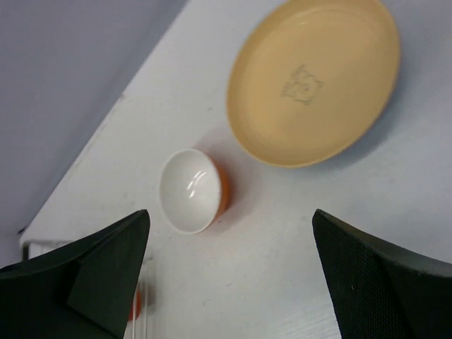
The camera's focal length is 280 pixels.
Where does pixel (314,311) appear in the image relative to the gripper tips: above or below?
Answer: Pixel (314,311) appears below the gripper tips in the image.
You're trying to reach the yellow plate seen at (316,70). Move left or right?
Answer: Hmm, right.
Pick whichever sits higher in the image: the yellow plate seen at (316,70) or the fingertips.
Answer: In the image, the yellow plate seen at (316,70) appears higher than the fingertips.
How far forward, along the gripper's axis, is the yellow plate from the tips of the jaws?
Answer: 200 mm more.
